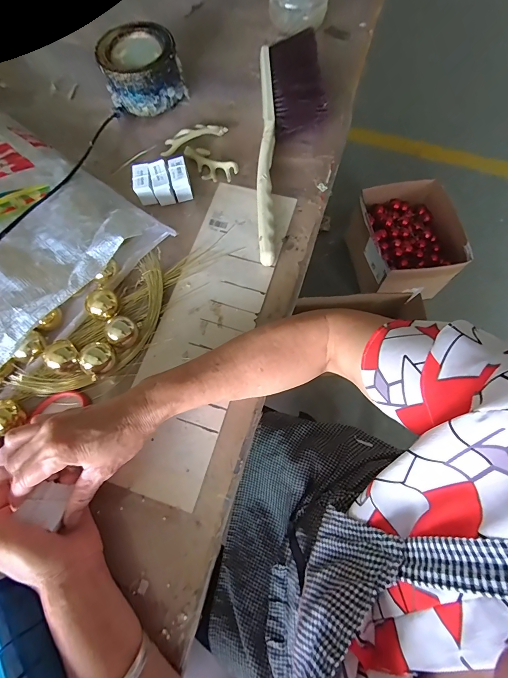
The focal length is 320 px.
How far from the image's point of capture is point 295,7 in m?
0.52

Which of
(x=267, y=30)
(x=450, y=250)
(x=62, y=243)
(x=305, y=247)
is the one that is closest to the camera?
(x=62, y=243)

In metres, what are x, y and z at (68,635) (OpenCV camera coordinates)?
(-0.140, 0.224, 0.243)

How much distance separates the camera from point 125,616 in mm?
272

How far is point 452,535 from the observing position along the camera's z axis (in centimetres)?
17.9

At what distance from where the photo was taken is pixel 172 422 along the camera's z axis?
35.6cm

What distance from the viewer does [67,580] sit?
258 mm

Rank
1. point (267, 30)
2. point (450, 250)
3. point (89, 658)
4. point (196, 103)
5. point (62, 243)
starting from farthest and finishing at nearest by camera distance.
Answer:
point (450, 250) → point (267, 30) → point (196, 103) → point (62, 243) → point (89, 658)

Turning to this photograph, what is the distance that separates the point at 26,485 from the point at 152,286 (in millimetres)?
234

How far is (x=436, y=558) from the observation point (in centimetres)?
18.5

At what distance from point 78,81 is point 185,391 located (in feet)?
1.96

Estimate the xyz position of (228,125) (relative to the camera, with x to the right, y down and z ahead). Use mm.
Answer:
(-40, -332, 500)

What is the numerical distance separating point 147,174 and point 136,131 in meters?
0.15

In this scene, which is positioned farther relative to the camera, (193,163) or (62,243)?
(193,163)

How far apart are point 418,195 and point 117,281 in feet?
3.58

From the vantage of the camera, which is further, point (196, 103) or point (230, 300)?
point (196, 103)

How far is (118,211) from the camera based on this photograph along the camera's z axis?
400 mm

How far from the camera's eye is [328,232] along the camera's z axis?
125.4 cm

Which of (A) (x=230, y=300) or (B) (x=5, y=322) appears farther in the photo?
(A) (x=230, y=300)

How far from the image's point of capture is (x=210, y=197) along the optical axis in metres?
0.46

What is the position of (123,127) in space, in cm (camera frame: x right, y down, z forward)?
(-20.8, -33.7, 51.3)

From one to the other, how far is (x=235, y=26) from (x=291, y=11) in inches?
4.45

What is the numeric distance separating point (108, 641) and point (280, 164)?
559 millimetres
